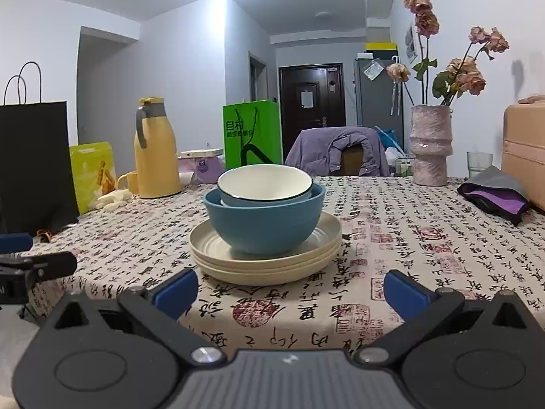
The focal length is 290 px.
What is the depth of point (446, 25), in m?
1.264
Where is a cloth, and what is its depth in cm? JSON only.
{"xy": [317, 150], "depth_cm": 158.2}
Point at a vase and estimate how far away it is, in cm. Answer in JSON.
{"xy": [432, 132], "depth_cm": 75.0}
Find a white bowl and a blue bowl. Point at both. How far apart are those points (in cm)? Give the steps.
White bowl: at (264, 184), depth ≈ 38.0 cm
Blue bowl: at (268, 231), depth ≈ 30.0 cm
Gap across the image ≈ 5.6 cm
Depth gap = 38.0 − 30.0 = 8.0 cm
Distance = √(gap across the image² + depth gap²) = √(5.6² + 8.0²) = 9.8 cm
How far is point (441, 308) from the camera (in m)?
0.075
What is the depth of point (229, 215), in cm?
29.3
